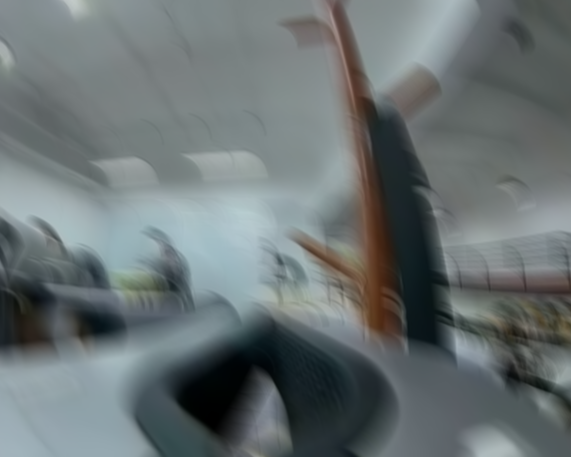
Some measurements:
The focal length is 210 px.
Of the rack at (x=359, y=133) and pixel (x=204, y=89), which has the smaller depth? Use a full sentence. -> In the depth comparison of the rack at (x=359, y=133) and pixel (x=204, y=89), the closer one is the rack at (x=359, y=133).
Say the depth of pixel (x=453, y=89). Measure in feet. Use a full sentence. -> Measured from the camera, pixel (x=453, y=89) is 7.6 feet away.
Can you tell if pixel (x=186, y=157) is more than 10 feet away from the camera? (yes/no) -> Yes.
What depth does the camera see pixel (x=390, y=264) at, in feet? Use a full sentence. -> In camera coordinates, pixel (x=390, y=264) has a depth of 0.6 feet.
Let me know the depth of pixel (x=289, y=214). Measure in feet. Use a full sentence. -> Seen from the camera, pixel (x=289, y=214) lies at a depth of 15.4 feet.
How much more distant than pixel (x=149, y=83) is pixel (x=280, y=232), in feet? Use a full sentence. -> The distance from the camera to pixel (x=280, y=232) minus the distance to pixel (x=149, y=83) comes out to 7.2 feet.
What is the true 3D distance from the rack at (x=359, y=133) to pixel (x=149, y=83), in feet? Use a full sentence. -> Measured in 3D, the distance from the rack at (x=359, y=133) to pixel (x=149, y=83) is 12.3 feet.
